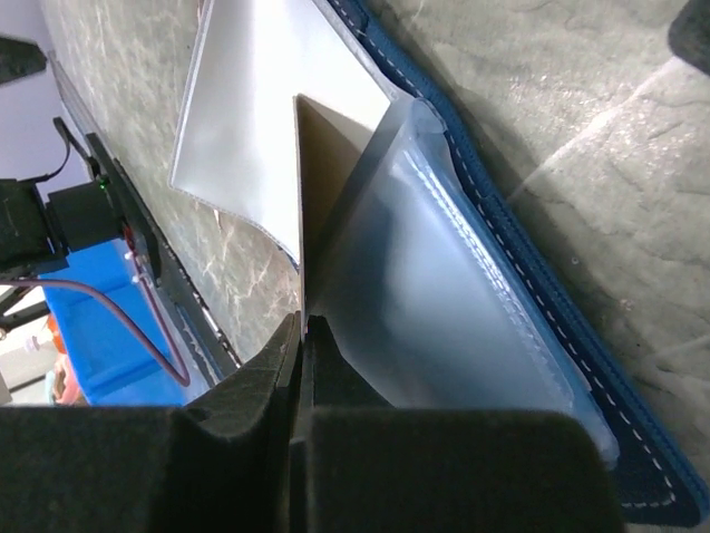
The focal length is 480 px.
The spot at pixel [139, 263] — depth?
It's 0.532m away.

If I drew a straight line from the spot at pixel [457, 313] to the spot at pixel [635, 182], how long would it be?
It comes to 0.040m.

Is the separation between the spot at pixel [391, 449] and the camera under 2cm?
No

